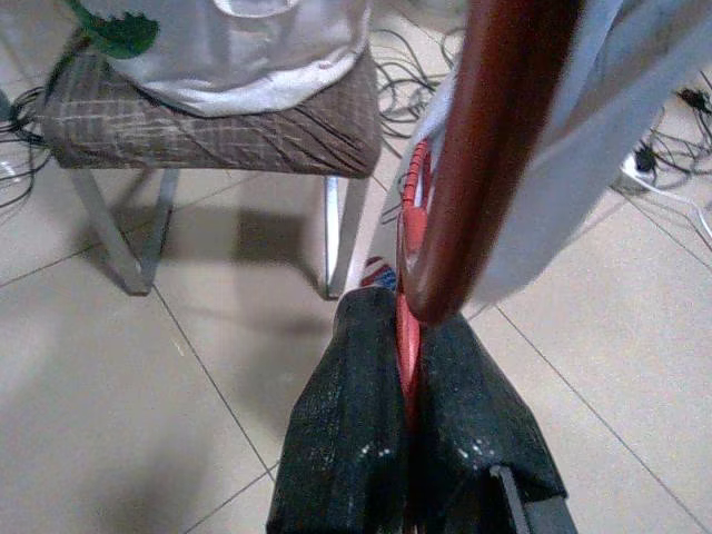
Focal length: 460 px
[request] Order the stool @ 223,139 and the surface at 31,147 by distance to the camera: which is closest?
[reply] the stool @ 223,139
[request] At what distance from the camera does the surface at 484,122 appear? Say it as you would aloud.
[reply] five centimetres
[request] Depth check: which is nearer the camera, the surface at 223,471 or the surface at 295,413?
[reply] the surface at 295,413
[request] The surface at 141,50 and the surface at 226,398: which one is nearer to the camera?
[reply] the surface at 141,50
[request] What's the range from the camera to the surface at 691,503? Say it as you would aloud.
[reply] seventy-nine centimetres
